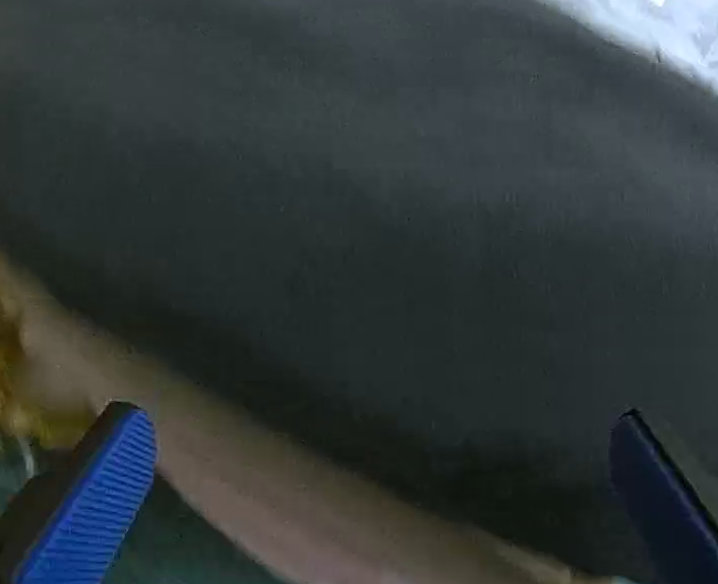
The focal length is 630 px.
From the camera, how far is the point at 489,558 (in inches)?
8.42

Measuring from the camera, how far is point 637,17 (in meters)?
0.501

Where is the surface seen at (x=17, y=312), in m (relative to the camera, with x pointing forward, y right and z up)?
(0.278, -0.169, -0.014)

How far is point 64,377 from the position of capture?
26.8 centimetres

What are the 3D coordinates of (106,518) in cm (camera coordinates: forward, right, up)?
(9.1, -4.0, -3.7)

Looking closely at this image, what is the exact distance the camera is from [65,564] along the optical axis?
76 millimetres

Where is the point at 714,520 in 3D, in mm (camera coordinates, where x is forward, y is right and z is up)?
(74, 49, -33)

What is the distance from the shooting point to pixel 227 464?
0.789 feet

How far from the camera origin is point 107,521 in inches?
3.57

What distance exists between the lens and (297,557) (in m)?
0.246

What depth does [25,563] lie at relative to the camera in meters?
0.067

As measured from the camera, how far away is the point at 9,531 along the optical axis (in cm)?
7.3

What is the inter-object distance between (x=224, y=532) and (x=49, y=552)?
7.85 inches
